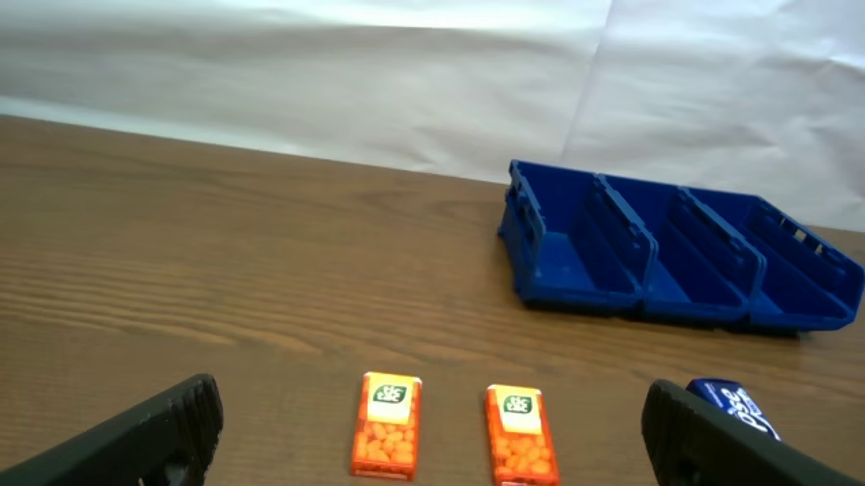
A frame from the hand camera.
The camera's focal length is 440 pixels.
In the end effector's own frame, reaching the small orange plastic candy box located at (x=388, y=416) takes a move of 1 inch left, 6 inches down and 5 inches forward.
